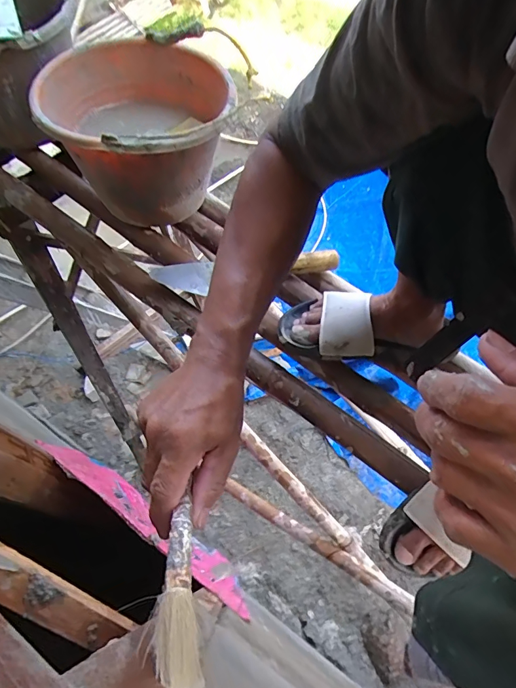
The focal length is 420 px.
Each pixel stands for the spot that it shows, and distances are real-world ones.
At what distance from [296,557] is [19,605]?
191.9 centimetres

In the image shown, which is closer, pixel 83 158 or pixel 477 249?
pixel 477 249

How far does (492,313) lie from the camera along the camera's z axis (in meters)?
0.363

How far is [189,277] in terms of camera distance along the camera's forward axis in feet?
2.195

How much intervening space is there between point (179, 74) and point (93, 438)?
190.8cm

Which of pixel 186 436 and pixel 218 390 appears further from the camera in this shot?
pixel 218 390

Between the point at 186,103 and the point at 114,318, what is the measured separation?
1436 millimetres

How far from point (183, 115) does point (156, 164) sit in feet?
0.708

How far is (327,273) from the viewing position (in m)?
0.694

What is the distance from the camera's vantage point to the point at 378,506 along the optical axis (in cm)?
194.4

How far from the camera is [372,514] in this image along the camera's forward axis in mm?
1931

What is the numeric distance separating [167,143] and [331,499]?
5.854ft

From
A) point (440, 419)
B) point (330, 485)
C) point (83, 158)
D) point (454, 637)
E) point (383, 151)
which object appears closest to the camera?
point (440, 419)

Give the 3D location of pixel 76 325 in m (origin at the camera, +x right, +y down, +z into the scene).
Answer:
(-0.518, -0.053, 1.184)

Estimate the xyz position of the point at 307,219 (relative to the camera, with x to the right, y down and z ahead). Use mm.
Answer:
(43, -108, 362)

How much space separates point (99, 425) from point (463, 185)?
2194mm

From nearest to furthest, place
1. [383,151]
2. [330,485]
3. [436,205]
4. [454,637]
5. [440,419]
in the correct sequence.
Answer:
1. [440,419]
2. [454,637]
3. [383,151]
4. [436,205]
5. [330,485]

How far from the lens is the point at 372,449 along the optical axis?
0.584m

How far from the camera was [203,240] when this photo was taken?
0.721 metres

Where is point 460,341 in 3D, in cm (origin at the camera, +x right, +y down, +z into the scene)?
(19.5, -0.2, 39.9)

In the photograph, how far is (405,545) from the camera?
0.534 m

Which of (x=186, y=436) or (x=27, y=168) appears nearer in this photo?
(x=186, y=436)

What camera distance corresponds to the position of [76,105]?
2.082ft
